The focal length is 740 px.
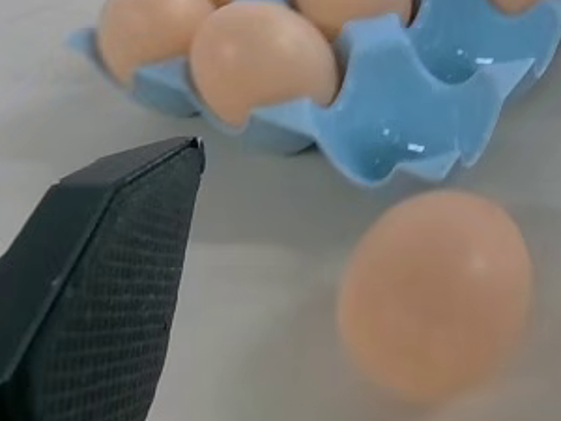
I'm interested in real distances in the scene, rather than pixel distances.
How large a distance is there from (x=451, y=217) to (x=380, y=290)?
0.021 metres

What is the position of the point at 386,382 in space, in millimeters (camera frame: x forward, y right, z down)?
(149, 21, 34)

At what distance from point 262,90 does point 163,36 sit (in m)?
0.044

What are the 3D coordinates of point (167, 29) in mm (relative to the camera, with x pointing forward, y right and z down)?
(226, -34, -55)

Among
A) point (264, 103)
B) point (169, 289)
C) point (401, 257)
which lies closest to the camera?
point (169, 289)

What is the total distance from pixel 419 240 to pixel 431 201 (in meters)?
0.012

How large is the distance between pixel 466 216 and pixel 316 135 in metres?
0.054

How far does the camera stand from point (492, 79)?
196mm

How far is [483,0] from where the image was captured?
235 mm

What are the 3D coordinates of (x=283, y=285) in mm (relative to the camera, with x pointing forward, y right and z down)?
(190, 1, 18)

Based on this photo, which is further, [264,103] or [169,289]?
[264,103]

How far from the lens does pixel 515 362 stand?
15.8 centimetres

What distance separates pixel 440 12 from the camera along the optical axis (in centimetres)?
23.5

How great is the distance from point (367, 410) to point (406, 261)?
34 mm

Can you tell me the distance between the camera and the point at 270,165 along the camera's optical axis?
22.9 centimetres

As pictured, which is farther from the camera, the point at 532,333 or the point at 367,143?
the point at 367,143

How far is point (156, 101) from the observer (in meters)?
0.239

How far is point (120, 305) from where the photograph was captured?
79 mm

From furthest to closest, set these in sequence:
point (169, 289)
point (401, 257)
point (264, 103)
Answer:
point (264, 103), point (401, 257), point (169, 289)

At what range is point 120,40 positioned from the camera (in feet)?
0.751

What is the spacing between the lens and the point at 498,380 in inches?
6.13

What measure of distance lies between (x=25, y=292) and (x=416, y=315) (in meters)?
0.088

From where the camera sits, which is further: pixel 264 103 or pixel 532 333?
pixel 264 103
